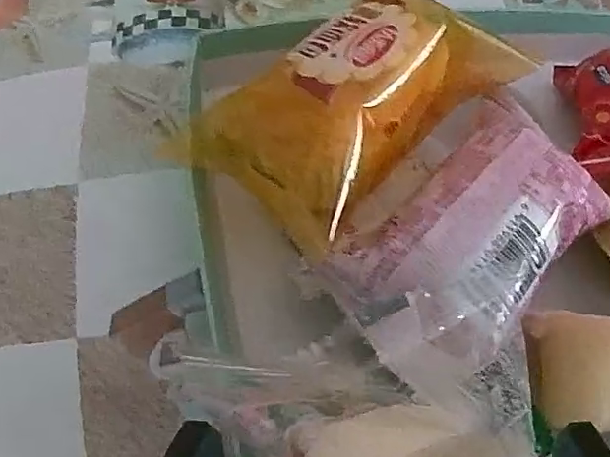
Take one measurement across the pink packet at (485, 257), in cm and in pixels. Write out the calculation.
Real size ≈ 4.3 cm
Edge pixels: (417, 190), (527, 299)
Size in the image = √((527 − 417)² + (299 − 190)²) = 155 px
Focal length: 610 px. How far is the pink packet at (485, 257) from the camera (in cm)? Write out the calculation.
Distance = focal length × real size / size in the image = 610 × 4.3 / 155 = 16.9 cm
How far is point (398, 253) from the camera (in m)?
0.156
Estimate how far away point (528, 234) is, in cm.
16.4
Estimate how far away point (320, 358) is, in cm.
12.4
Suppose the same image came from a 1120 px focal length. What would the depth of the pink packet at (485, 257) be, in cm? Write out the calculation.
Distance = focal length × real size / size in the image = 1120 × 4.3 / 155 = 31.1 cm
